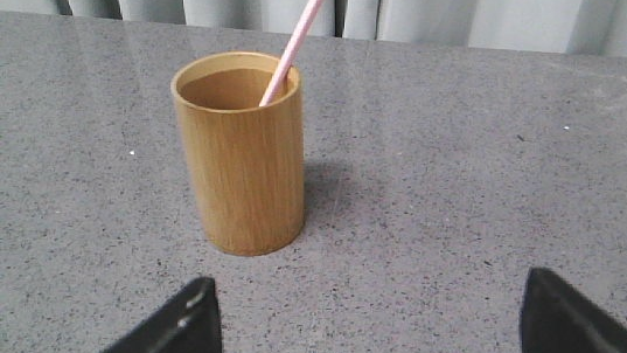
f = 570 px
**How wide should I open the fingers to get around the tan bamboo cylinder holder?
Options: 13.7 cm | 7.7 cm | 43.5 cm | 24.4 cm**
7.7 cm

**what length is the tan bamboo cylinder holder
Options: 29.0 cm | 14.6 cm**
14.6 cm

**From where this photo was taken, how far away is the tan bamboo cylinder holder?
Options: 36.6 cm | 53.4 cm**
36.6 cm

**Estimate depth: the pale pink chopstick.
Options: 61.0 cm | 38.4 cm**
38.4 cm

